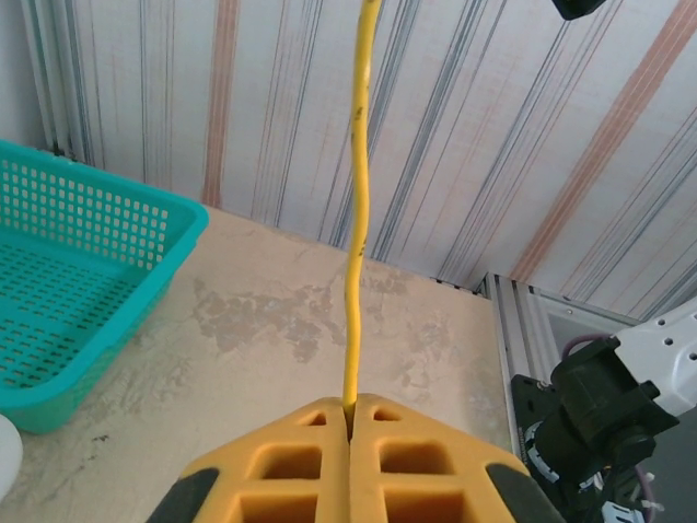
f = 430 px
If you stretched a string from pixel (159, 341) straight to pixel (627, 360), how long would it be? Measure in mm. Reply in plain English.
A string stretched from pixel (159, 341) to pixel (627, 360) would measure 434 mm.
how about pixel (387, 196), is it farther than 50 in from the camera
Nope
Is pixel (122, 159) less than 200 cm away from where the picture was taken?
Yep
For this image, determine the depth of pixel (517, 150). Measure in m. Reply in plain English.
The estimated depth of pixel (517, 150) from the camera is 0.585 m.
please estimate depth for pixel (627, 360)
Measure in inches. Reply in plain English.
The z-distance from the camera to pixel (627, 360) is 13.9 in.
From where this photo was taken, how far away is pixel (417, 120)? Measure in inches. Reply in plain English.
Seen from the camera, pixel (417, 120) lies at a depth of 23.1 in.
